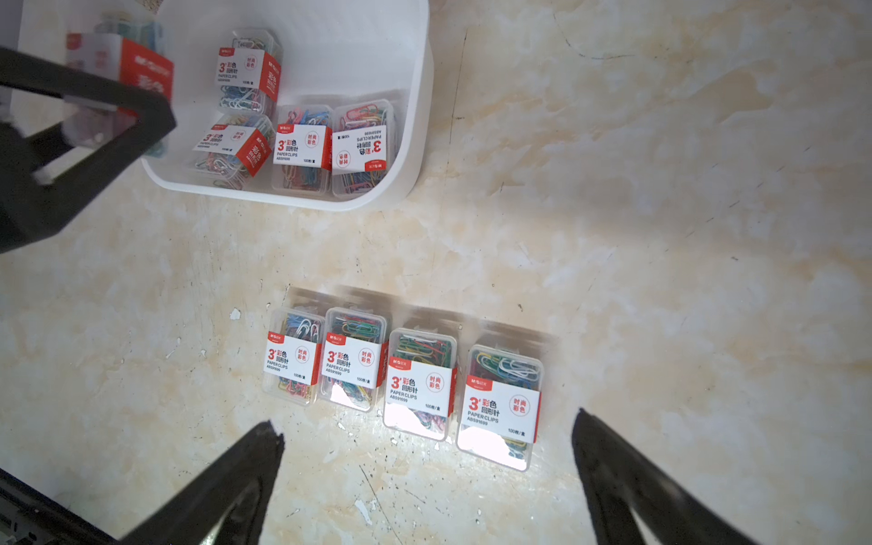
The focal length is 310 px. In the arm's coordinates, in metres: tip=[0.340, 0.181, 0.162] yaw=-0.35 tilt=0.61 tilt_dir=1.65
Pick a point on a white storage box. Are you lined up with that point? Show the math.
White storage box: pixel (355, 46)
Going straight down, the gripper lands at: (479, 358)
Error right in the picture ≈ -0.110 m
Error up in the picture ≈ 0.248 m
Picture right, in the arm's axes = (cos(yaw), sin(yaw)) = (cos(-0.35), sin(-0.35)) = (0.939, -0.343)
Picture up, in the arm's axes = (-sin(yaw), cos(yaw)) = (0.343, 0.939)
Move = error right × picture right + error up × picture up = -0.110 × (0.939, -0.343) + 0.248 × (0.343, 0.939) = (-0.018, 0.271) m
New position = tip + move = (0.340, 0.181) + (-0.018, 0.271) = (0.322, 0.452) m
Length of the move = √((-0.018)² + 0.271²) = 0.272 m
Lined up (within 0.02 m)? 0.272 ≥ 0.02, so no
